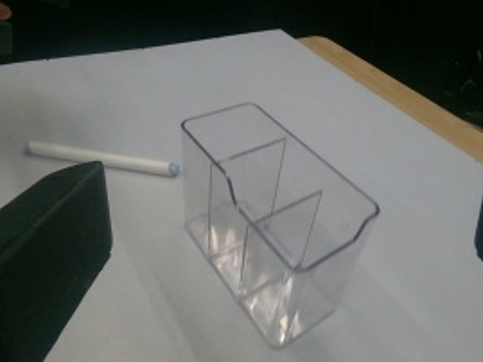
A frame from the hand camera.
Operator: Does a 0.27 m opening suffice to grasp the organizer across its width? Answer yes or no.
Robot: Yes
